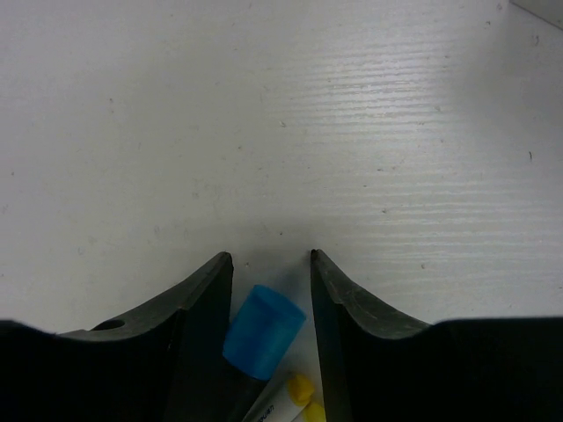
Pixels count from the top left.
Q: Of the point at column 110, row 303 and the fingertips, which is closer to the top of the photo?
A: the fingertips
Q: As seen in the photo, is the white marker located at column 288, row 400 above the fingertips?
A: no
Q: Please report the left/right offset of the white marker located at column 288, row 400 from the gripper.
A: right 0.7 cm
